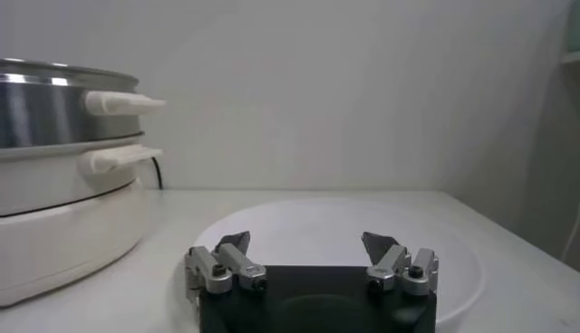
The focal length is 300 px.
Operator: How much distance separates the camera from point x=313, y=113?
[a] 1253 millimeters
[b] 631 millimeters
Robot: [b] 631 millimeters
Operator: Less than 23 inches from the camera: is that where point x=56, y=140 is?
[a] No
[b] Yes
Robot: [b] Yes
